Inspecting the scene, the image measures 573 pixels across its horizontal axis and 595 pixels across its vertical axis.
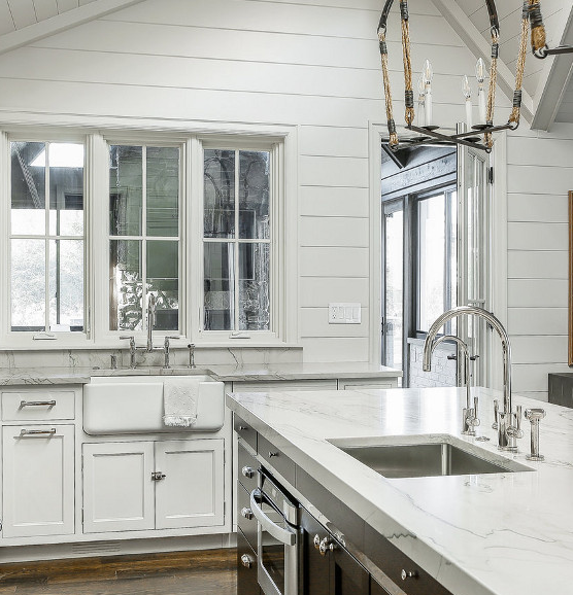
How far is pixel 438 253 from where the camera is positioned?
6387 mm

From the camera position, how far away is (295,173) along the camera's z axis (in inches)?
175

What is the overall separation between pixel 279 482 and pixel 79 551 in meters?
2.03

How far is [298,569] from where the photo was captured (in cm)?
205

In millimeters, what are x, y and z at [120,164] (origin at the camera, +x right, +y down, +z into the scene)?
(-939, -753, 4380)

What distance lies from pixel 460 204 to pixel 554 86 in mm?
838

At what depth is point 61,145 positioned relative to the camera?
4323 millimetres

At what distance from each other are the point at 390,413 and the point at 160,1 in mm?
2910

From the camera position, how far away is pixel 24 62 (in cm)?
413

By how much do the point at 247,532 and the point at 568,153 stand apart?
10.7ft

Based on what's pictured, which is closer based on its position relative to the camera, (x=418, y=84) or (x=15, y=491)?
(x=15, y=491)

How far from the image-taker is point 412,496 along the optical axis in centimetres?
147

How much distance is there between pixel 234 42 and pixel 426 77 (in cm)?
252

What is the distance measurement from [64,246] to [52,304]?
1.08 feet

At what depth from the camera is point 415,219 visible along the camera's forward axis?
6.82m

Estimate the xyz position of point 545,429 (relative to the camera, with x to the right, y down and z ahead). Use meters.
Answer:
(0.72, 0.37, 2.14)

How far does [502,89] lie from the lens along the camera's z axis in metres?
4.74

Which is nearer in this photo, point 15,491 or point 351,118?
point 15,491

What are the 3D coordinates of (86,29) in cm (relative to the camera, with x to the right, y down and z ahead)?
(-109, -145, 421)

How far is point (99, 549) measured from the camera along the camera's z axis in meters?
3.86

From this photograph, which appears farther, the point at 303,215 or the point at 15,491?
the point at 303,215
